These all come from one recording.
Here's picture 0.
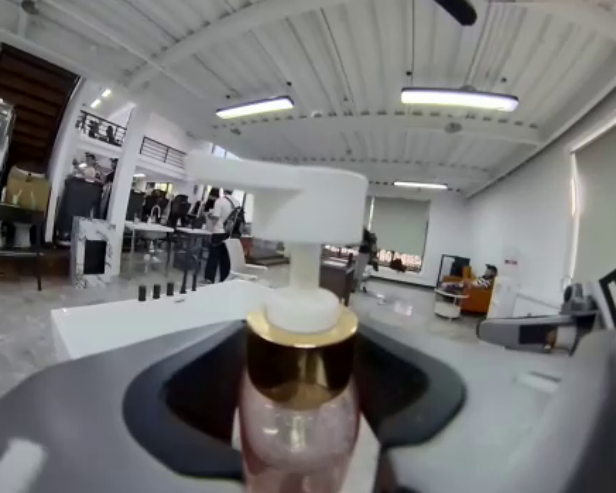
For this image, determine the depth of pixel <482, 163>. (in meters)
3.31
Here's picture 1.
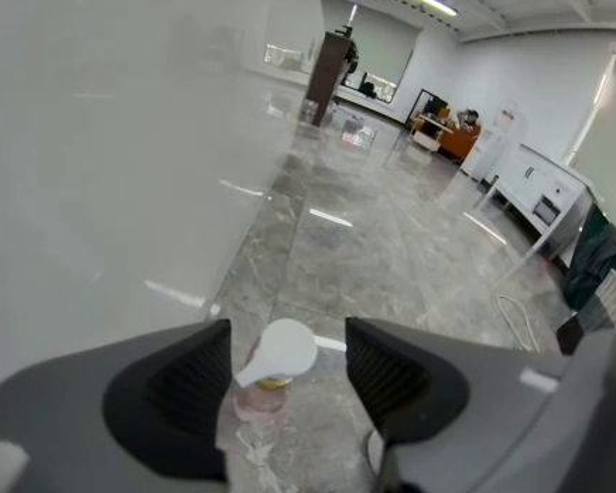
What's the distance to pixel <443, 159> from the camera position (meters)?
2.99
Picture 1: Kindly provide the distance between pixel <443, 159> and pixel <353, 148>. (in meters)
2.49
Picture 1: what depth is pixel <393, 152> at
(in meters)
1.84
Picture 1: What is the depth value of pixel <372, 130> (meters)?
2.48
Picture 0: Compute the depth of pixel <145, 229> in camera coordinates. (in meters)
2.49
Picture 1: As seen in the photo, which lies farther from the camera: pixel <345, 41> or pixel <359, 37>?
pixel <359, 37>
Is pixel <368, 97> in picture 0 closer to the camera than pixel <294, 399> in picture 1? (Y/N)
N
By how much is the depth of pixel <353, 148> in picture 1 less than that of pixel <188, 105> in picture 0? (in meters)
1.25
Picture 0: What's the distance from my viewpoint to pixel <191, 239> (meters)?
3.35
